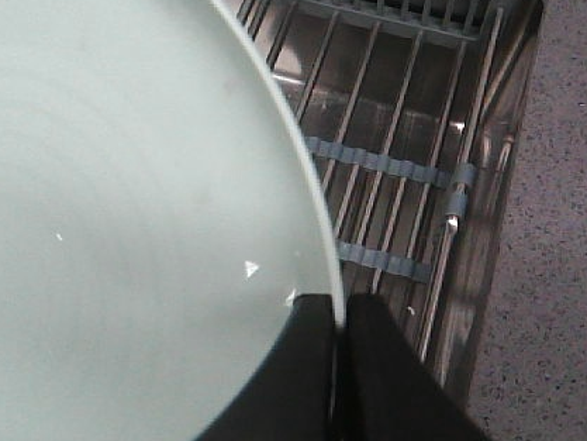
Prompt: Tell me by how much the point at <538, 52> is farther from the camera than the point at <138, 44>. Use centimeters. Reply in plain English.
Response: The gap is 26.2 centimeters.

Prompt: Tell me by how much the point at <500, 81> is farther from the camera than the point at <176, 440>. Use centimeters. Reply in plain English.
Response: The gap is 27.4 centimeters.

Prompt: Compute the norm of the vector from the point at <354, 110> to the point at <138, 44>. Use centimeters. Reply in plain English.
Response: It's about 34.0 centimeters.

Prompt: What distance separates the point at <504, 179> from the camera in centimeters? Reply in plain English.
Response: The point at <504, 179> sits about 40.9 centimeters away.

